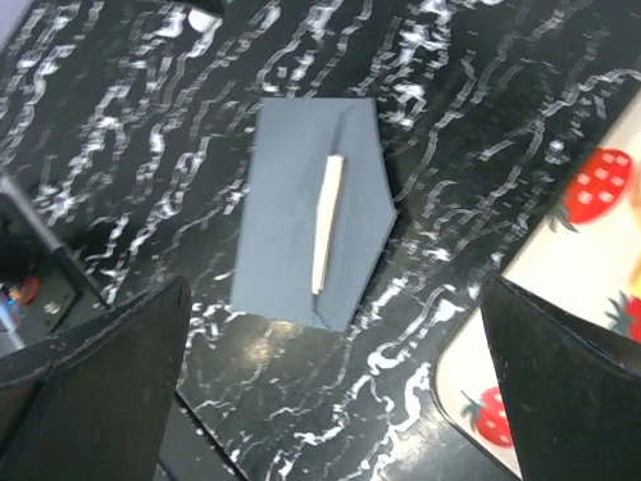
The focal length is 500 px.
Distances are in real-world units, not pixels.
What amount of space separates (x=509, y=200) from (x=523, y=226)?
2.4cm

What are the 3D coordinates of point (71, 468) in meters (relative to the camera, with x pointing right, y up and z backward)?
(-0.042, -0.038, -0.087)

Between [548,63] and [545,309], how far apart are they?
37.1 cm

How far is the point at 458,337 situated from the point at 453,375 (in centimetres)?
3.2

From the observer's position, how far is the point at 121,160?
1.946 feet

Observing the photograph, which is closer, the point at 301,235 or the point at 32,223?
the point at 301,235

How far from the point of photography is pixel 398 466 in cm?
44.0

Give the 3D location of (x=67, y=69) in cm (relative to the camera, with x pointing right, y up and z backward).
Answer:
(-32.3, 21.8, -64.1)

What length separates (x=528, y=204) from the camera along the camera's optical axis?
410mm

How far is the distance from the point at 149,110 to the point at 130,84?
4.8 cm

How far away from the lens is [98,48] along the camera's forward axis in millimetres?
622

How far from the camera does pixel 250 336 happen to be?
0.507 meters

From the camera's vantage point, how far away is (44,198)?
64.1 centimetres

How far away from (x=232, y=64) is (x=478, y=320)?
0.364 meters

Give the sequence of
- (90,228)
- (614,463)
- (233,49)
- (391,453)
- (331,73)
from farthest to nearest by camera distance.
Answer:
(90,228) > (233,49) > (331,73) > (391,453) > (614,463)

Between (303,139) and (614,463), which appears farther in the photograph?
(303,139)

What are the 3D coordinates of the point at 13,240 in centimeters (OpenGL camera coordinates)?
(-36.6, 0.0, -61.0)

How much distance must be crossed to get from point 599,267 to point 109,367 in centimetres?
38.3

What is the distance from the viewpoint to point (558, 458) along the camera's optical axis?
0.320 ft

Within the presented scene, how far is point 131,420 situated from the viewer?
110 millimetres

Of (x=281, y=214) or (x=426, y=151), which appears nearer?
(x=426, y=151)

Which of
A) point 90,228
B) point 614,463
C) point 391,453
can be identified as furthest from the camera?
point 90,228

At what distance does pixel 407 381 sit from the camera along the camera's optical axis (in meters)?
0.441
